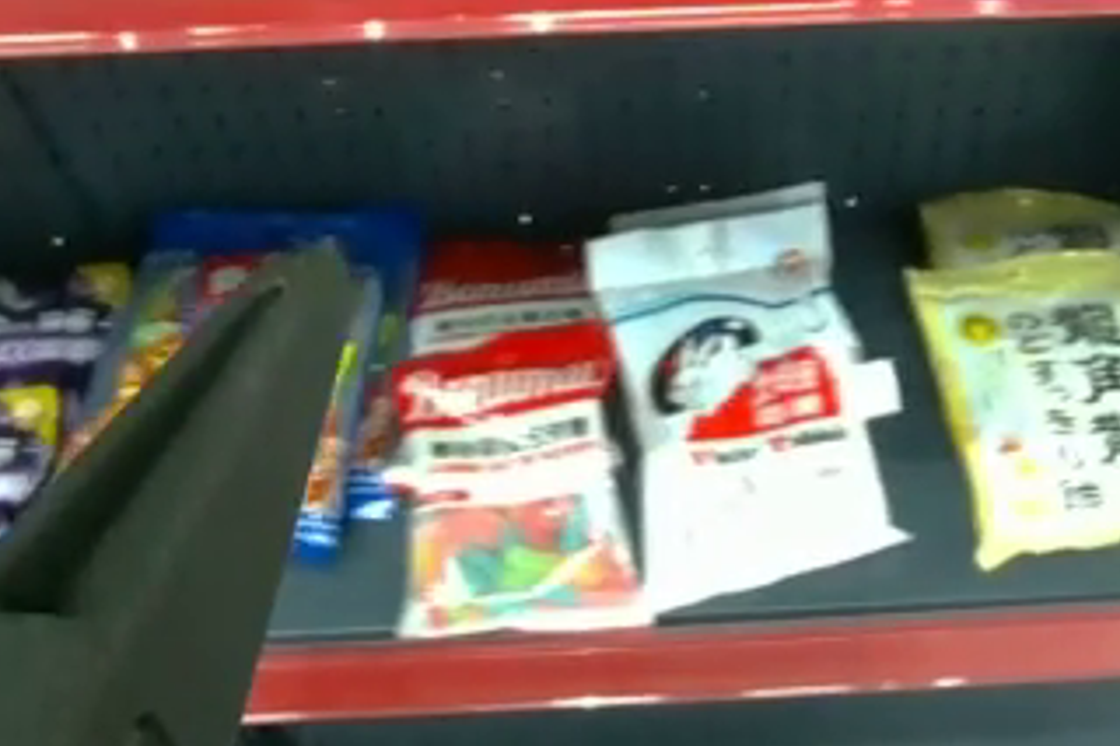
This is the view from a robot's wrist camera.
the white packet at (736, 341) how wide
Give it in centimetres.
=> 12.5
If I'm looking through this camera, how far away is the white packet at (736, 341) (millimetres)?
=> 643
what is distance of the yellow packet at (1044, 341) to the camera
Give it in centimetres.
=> 66.3
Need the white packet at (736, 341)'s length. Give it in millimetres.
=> 212
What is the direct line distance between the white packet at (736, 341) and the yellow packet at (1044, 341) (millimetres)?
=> 179
